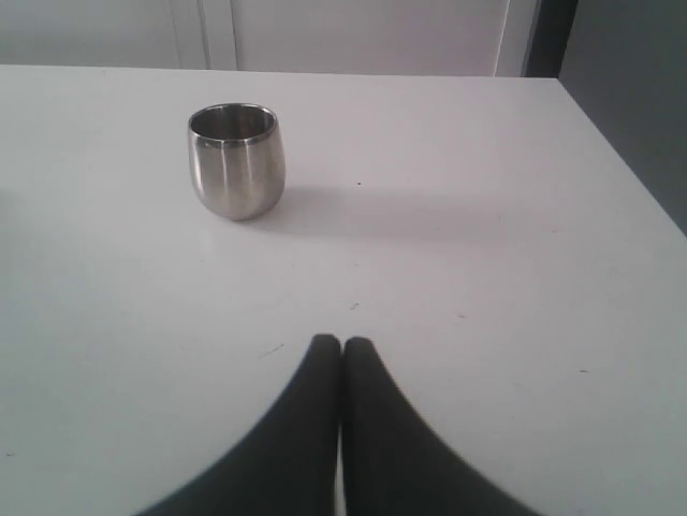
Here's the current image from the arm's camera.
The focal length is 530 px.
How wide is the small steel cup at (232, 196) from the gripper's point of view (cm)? 7.2 centimeters
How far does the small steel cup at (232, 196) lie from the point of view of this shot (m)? 0.409 meters
